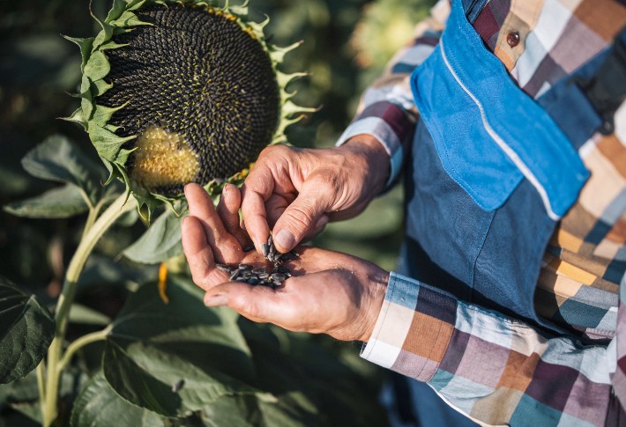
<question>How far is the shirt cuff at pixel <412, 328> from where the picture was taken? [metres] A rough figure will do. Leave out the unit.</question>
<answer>0.71</answer>
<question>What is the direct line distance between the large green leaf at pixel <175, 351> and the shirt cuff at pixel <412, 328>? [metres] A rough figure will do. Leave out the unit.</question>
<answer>0.28</answer>
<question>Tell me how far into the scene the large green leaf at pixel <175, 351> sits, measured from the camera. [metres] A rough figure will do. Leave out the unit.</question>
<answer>0.85</answer>
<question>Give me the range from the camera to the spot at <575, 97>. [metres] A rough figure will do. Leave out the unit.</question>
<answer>0.63</answer>
